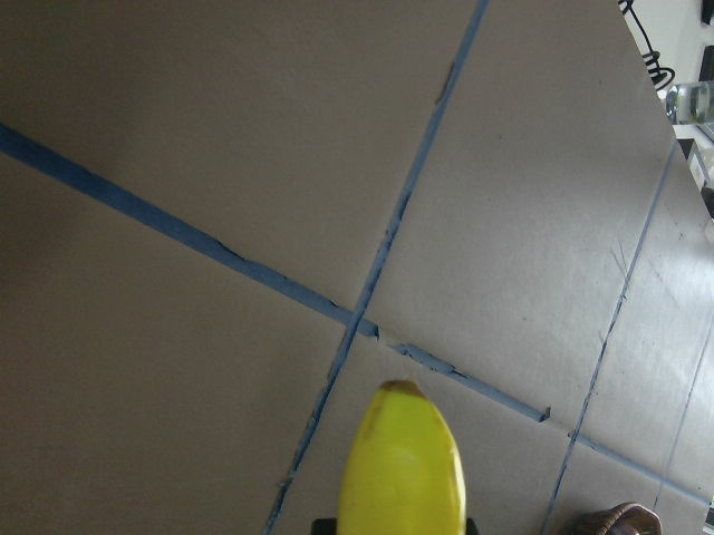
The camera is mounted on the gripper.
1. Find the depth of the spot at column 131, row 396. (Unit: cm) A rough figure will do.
Close to 26 cm.
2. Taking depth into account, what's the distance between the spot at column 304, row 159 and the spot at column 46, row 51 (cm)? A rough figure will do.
They're about 13 cm apart.
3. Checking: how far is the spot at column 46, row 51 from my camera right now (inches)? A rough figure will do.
Depth: 8 in.
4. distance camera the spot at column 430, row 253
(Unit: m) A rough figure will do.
I'd estimate 0.39 m.
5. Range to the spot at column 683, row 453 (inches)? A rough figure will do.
The depth is 36 in.
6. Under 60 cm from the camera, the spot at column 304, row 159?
yep
